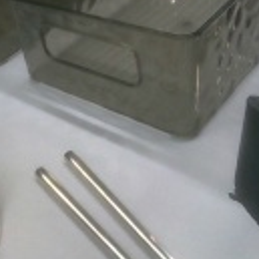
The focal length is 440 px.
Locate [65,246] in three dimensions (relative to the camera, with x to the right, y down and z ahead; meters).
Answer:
(-0.035, 0.062, 0.236)

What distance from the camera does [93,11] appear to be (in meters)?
0.40

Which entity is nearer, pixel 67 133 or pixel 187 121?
pixel 187 121

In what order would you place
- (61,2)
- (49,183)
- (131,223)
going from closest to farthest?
(131,223)
(49,183)
(61,2)

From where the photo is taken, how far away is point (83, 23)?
27.1 cm

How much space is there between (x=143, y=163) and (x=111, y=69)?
0.07m

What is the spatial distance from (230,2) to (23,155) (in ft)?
0.53

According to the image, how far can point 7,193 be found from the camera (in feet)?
0.86

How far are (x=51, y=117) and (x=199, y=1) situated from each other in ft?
0.66

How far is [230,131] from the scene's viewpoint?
0.29 metres

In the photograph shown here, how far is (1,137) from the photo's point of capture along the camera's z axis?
303 millimetres

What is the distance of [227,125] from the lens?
29.7 cm

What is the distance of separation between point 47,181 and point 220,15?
14.0 cm

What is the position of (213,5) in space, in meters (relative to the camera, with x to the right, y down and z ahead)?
(0.077, -0.117, 0.419)

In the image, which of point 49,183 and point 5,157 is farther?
point 5,157

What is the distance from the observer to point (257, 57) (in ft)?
1.11

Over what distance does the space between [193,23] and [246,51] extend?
0.319 feet

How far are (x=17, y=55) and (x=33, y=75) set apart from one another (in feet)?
0.15

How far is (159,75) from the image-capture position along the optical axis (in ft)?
0.86

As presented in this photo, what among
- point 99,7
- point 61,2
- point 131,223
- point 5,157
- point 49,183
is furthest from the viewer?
point 99,7

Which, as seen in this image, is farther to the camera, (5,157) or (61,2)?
(61,2)

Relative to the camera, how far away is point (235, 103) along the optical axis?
1.028 ft

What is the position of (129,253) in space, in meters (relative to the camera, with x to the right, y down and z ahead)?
(-0.001, 0.063, 0.231)
